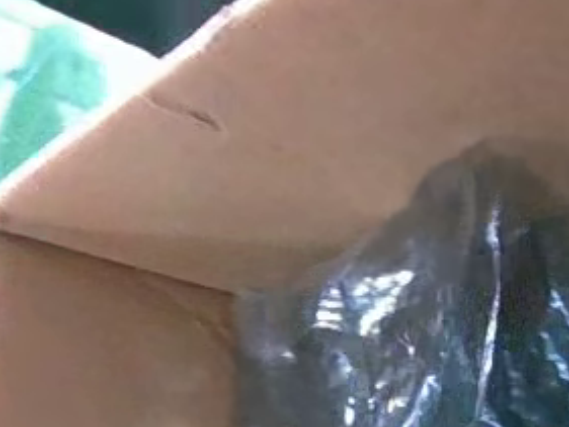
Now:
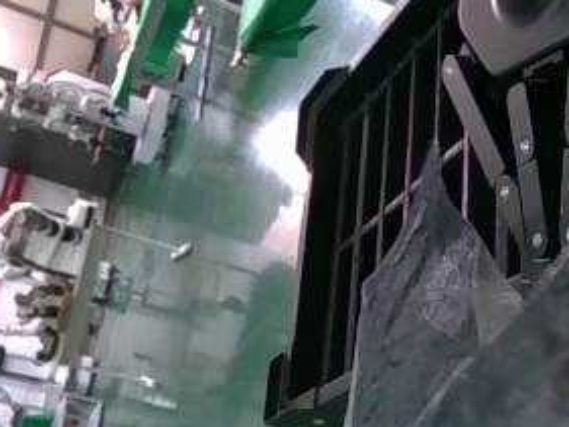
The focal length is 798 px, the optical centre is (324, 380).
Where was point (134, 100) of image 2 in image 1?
out of view
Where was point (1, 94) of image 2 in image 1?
out of view
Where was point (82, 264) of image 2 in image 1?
out of view
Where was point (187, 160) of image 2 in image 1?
out of view
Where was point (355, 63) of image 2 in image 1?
out of view
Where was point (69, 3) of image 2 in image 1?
out of view
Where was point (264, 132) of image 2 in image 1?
out of view
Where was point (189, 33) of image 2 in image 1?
out of view
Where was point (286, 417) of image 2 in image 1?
out of view
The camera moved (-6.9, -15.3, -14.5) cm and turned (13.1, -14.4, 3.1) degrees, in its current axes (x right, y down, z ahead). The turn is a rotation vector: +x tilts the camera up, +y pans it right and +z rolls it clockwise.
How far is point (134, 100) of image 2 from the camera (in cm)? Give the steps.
Match in image 1: out of view, so can't triangulate
Depth ≈ 645.5 cm
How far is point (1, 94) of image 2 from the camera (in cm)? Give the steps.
Match in image 1: out of view, so can't triangulate
Depth ≈ 741.7 cm
